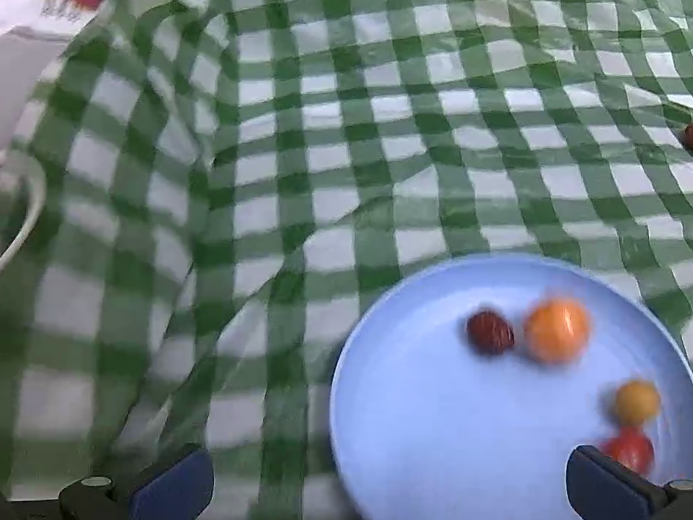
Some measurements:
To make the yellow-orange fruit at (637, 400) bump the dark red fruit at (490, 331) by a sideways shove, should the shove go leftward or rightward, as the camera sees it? Leftward.
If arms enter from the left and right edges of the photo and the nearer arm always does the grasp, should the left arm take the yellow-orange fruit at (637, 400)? No.
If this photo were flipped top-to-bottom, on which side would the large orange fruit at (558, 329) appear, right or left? Right.
